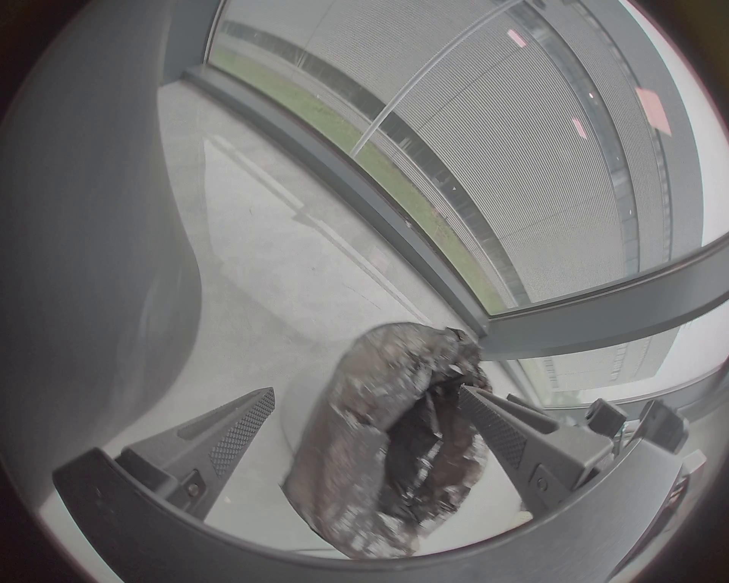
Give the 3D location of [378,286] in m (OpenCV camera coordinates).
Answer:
(0.034, -0.018, 0.475)

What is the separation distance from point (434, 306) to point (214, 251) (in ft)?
1.864

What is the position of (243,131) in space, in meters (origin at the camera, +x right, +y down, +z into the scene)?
(-0.305, -0.411, 0.359)

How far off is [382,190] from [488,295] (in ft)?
1.714

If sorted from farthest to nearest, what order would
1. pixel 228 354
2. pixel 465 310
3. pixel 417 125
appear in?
pixel 465 310 → pixel 417 125 → pixel 228 354

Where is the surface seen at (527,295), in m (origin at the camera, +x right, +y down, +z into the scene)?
(0.571, 0.006, 0.570)

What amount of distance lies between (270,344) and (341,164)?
0.451m

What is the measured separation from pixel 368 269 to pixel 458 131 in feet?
1.272

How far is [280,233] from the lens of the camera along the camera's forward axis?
1.195 ft

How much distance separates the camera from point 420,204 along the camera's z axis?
20.30 inches

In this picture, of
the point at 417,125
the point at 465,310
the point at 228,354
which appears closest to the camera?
the point at 228,354

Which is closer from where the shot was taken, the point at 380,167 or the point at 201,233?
the point at 201,233

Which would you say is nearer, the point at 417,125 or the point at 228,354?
the point at 228,354

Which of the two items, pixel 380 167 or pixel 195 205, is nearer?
pixel 195 205

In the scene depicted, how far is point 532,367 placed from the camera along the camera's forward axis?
0.873 metres

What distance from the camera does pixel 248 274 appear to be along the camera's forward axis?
0.314m

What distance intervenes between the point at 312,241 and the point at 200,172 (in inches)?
11.39

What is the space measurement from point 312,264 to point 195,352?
263 mm

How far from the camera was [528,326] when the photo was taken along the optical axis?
0.556 m

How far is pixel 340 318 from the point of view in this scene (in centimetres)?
39.8

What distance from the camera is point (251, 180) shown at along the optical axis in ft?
1.152

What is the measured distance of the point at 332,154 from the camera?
0.440 m

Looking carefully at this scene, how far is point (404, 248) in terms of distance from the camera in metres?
0.532
